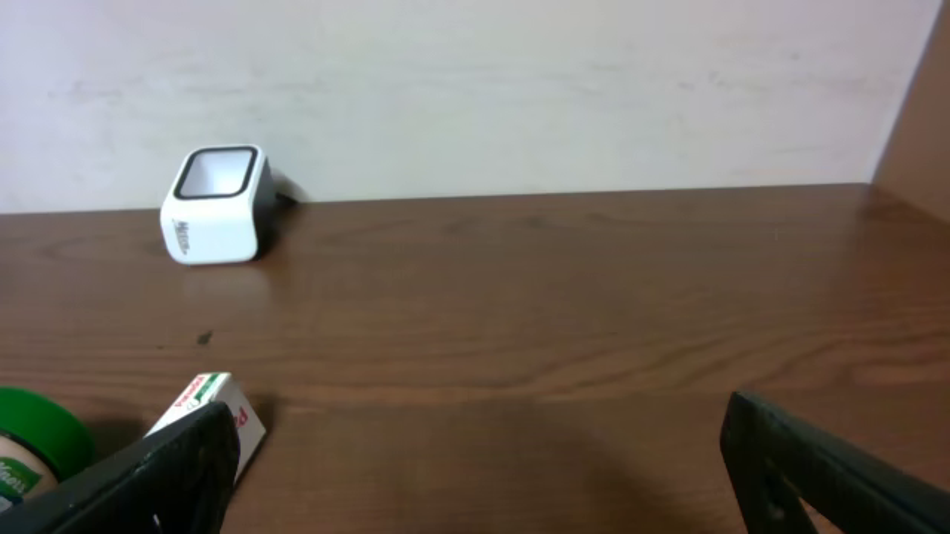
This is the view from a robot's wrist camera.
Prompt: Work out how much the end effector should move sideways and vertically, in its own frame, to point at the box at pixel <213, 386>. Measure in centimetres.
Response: Left 14.3 centimetres / down 9.9 centimetres.

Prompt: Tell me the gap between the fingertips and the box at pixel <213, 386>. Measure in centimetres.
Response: 22.3 centimetres.

